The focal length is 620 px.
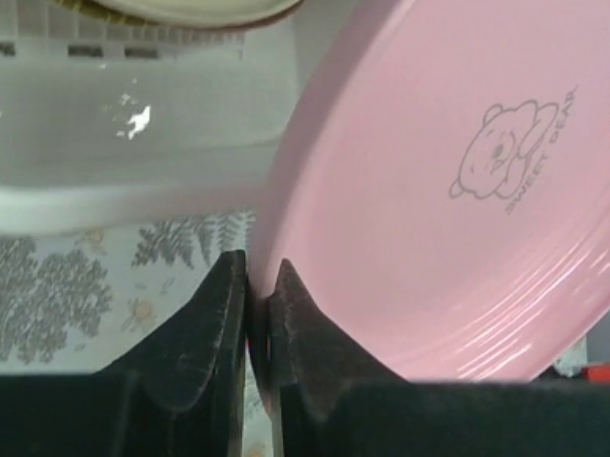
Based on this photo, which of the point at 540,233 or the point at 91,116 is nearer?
the point at 540,233

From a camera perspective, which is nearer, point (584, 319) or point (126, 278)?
point (584, 319)

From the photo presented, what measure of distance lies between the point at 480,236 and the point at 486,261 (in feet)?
0.06

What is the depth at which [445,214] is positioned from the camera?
0.19 metres

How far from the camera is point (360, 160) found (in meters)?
0.15

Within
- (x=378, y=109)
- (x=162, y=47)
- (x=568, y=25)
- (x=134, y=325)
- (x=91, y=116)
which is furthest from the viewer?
(x=134, y=325)

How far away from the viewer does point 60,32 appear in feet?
0.96

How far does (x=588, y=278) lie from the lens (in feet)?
0.81

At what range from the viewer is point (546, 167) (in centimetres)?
20.7

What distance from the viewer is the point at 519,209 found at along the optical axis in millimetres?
214

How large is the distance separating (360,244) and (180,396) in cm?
10.6

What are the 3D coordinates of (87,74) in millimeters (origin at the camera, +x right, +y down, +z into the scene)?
(-111, -78, 304)

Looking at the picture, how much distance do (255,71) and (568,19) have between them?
0.23m

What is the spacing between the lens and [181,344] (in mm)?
90

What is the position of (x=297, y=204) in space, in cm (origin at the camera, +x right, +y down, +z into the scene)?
(-0.1, -0.4, 10.8)

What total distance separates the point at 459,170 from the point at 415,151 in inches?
0.91

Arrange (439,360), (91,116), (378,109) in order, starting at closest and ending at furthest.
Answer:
(378,109)
(439,360)
(91,116)

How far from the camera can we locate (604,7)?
0.17 meters

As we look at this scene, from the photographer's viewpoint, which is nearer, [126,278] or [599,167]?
[599,167]

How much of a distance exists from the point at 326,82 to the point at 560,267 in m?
0.17

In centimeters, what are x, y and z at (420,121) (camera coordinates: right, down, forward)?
(2.9, -2.7, 15.6)

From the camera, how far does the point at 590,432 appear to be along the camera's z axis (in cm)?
3.4
